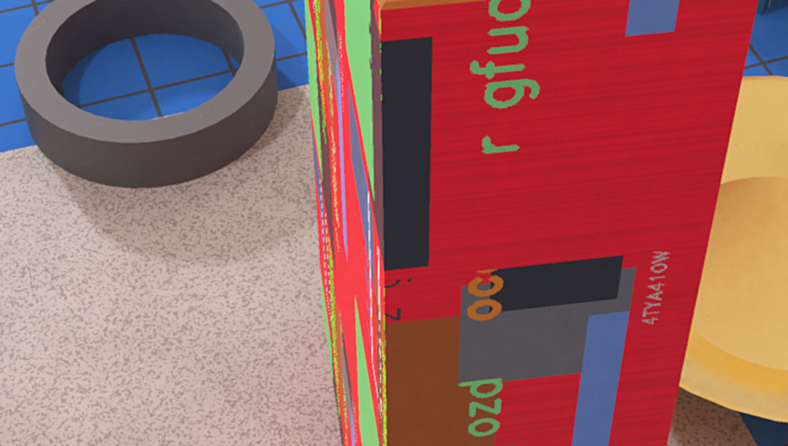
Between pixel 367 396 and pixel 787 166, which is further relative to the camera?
pixel 787 166

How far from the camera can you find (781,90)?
61.6 centimetres

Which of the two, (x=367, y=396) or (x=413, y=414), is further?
(x=367, y=396)

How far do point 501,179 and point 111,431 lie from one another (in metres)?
0.294

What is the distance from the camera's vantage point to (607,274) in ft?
0.980

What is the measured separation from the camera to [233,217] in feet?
1.974

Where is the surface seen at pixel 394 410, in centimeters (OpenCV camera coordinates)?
(0.0, 3.7, 32.1)

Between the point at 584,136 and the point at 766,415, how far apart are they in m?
0.267

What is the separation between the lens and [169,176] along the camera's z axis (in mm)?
609

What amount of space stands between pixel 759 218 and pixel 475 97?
355 mm

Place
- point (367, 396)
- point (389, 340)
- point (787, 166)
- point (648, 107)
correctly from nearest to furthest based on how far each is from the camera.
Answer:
point (648, 107) < point (389, 340) < point (367, 396) < point (787, 166)

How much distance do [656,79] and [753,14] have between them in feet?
0.061

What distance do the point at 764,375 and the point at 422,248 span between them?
286 millimetres

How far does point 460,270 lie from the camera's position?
0.292 m

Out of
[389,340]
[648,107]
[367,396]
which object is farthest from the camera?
[367,396]

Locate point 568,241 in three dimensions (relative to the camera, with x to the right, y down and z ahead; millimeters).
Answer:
(31, 3, 290)

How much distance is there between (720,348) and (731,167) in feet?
0.278

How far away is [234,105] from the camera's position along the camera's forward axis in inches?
23.90

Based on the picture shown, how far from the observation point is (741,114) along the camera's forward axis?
2.015ft

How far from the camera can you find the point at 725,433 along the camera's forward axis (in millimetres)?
536

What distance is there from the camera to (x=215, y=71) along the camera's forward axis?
656 mm

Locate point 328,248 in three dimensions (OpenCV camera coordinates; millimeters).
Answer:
(-19, 8, 483)

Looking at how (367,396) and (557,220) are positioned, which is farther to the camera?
(367,396)
